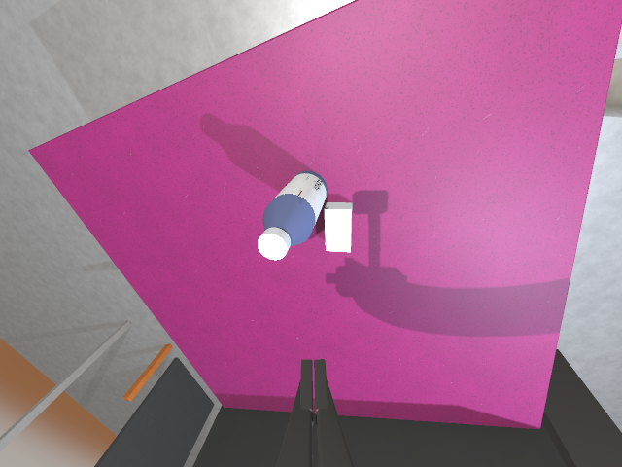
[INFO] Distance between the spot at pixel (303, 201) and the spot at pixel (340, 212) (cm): 10.0 cm
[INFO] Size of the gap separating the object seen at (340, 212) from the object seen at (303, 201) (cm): 0.4 cm
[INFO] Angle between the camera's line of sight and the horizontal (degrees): 59 deg
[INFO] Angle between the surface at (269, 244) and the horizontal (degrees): 0 deg
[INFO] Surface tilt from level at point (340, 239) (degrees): 0 deg
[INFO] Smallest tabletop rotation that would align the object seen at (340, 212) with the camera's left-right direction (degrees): 86 deg
